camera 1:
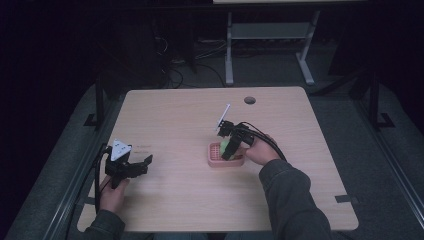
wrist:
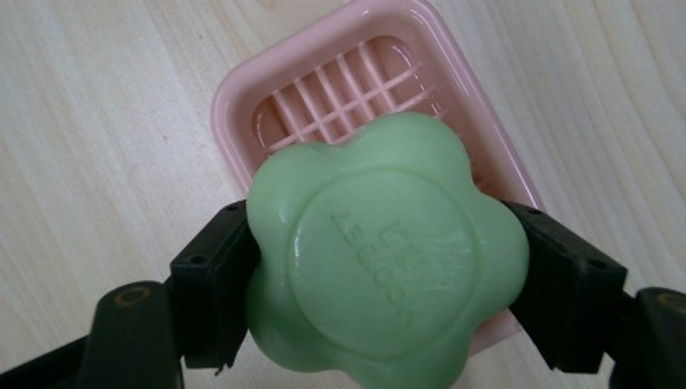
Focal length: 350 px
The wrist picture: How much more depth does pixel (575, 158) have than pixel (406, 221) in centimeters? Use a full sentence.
Along the viewing axis, pixel (575, 158) lies beyond pixel (406, 221) by 7.8 centimetres.

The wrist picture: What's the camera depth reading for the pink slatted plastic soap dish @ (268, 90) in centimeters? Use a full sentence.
The pink slatted plastic soap dish @ (268, 90) appears at a camera distance of 12.4 centimetres.

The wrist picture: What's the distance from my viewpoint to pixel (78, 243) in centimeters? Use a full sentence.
The photo places pixel (78, 243) at a depth of 15.3 centimetres.

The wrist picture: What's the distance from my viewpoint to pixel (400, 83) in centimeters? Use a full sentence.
Pixel (400, 83) sits 13.2 centimetres from the camera.

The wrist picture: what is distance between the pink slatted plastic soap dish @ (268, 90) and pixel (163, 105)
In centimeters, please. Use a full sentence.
The pink slatted plastic soap dish @ (268, 90) and pixel (163, 105) sit about 5.5 centimetres from each other.

